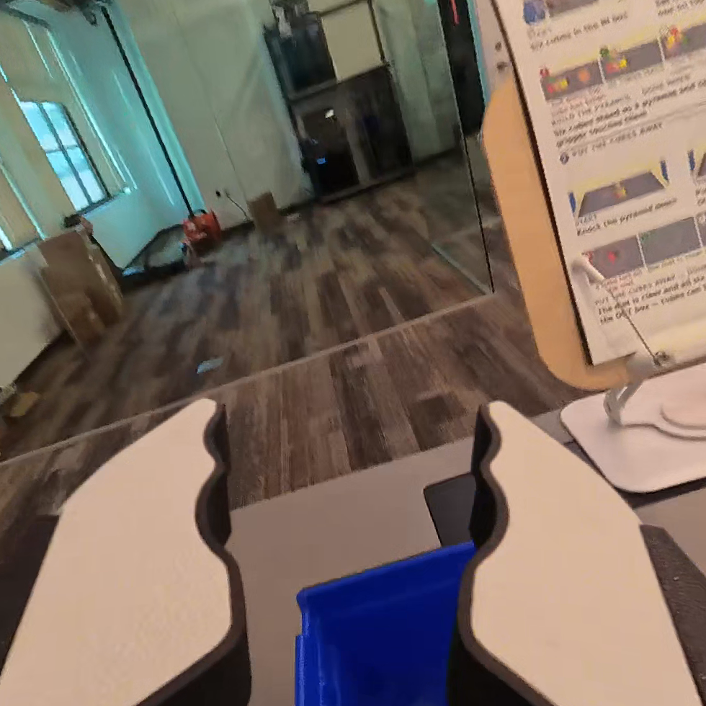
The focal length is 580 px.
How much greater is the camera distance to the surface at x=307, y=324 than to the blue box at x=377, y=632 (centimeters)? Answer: Close to 316.6 cm.
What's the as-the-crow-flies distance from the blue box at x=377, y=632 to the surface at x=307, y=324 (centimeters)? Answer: Roughly 319.5 cm.
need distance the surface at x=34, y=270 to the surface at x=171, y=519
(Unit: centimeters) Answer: It's about 577.8 cm.
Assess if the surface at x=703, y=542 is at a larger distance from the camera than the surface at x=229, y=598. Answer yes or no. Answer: yes
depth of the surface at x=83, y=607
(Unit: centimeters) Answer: I'd estimate 7.1 cm.
